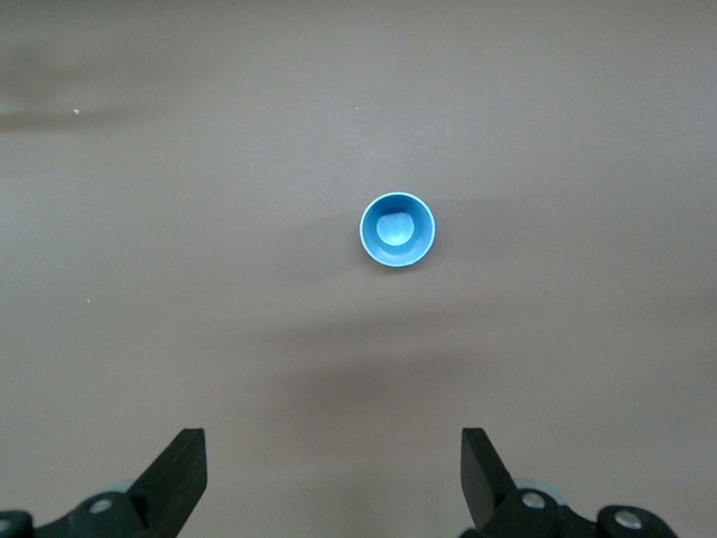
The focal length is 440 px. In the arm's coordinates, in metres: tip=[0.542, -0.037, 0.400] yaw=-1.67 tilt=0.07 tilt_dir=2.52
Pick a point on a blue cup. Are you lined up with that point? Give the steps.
Blue cup: pixel (397, 229)
Where the gripper would land: (365, 274)
Offset right in the picture ≈ 0.043 m
Offset up in the picture ≈ 0.057 m
Picture right, in the arm's axes = (cos(yaw), sin(yaw)) = (cos(-1.67), sin(-1.67)) = (-0.099, -0.995)
Picture up, in the arm's axes = (-sin(yaw), cos(yaw)) = (0.995, -0.099)
Move = offset right · picture right + offset up · picture up = 0.043 · (-0.099, -0.995) + 0.057 · (0.995, -0.099) = (0.052, -0.048) m
Goal = tip + move = (0.542, -0.037) + (0.052, -0.048) = (0.594, -0.085) m
Distance to move = √(0.052² + (-0.048)²) = 0.071 m
Lined up (within 0.02 m)? 0.071 ≥ 0.02, so no
